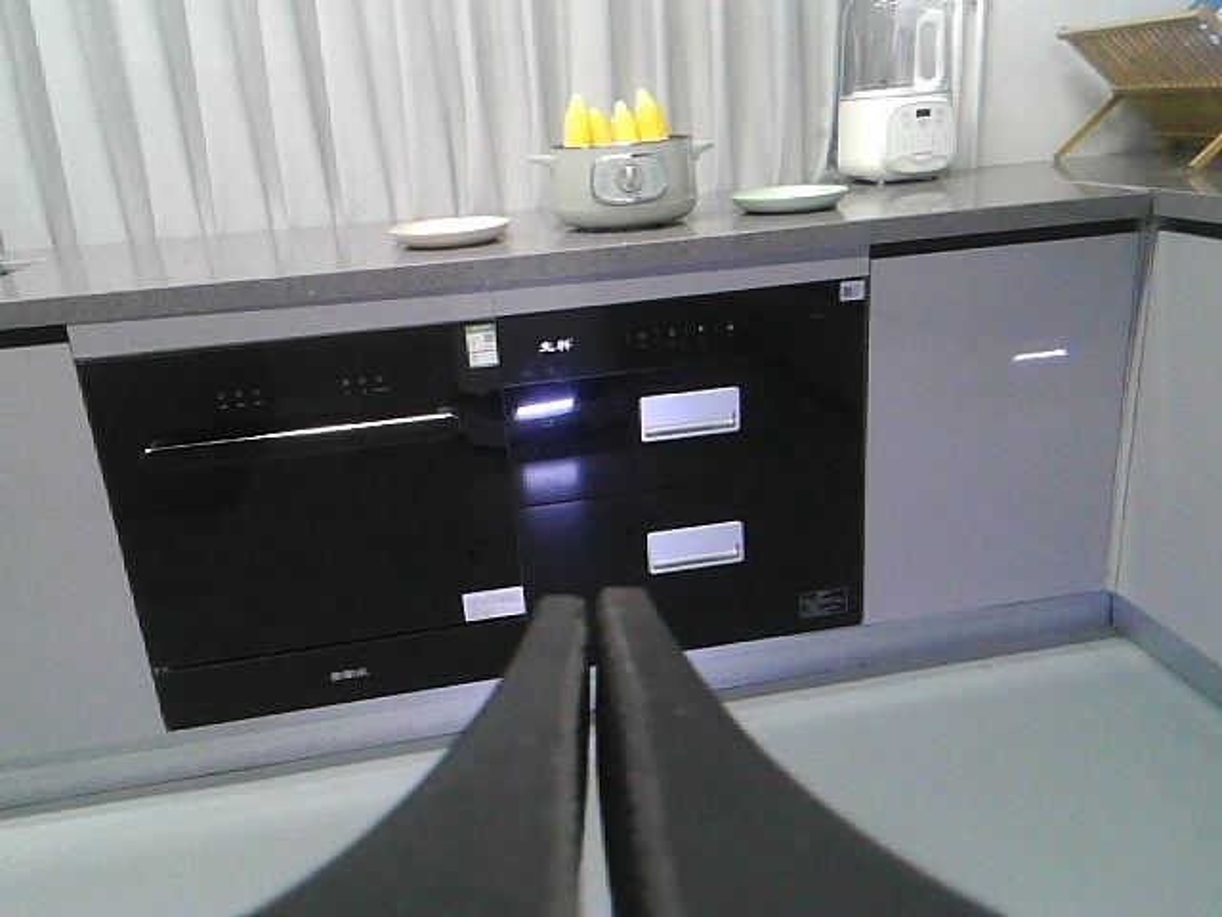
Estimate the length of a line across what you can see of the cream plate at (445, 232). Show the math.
Actual size: about 17.5 cm
Edges: (392, 236), (504, 228)
Apparent size = sqrt((504 - 392)^2 + (236 - 228)^2) = 112 px
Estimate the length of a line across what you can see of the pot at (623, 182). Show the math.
Actual size: about 12.6 cm
Edges: (620, 143), (628, 227)
Apparent size = sqrt((628 - 620)^2 + (227 - 143)^2) = 84 px
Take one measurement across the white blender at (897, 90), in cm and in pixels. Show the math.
Actual size: about 22.2 cm
Edges: (841, 90), (951, 90)
Apparent size = 951 - 841 = 110 px
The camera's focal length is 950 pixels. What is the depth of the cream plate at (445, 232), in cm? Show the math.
Depth = focal length * actual size / apparent size = 950 * 17.5 / 112 = 148.4 cm
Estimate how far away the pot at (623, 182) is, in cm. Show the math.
Depth = focal length * actual size / apparent size = 950 * 12.6 / 84 = 142.5 cm
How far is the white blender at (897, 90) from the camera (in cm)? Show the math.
Depth = focal length * actual size / apparent size = 950 * 22.2 / 110 = 191.7 cm
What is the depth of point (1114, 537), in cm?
168.7
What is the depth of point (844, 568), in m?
1.64
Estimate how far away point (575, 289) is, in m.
1.40
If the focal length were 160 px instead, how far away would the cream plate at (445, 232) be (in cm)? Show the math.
Depth = focal length * actual size / apparent size = 160 * 17.5 / 112 = 25.0 cm
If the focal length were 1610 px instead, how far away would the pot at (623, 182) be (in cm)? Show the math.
Depth = focal length * actual size / apparent size = 1610 * 12.6 / 84 = 241.5 cm
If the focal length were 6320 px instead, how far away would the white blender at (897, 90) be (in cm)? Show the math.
Depth = focal length * actual size / apparent size = 6320 * 22.2 / 110 = 1275.5 cm
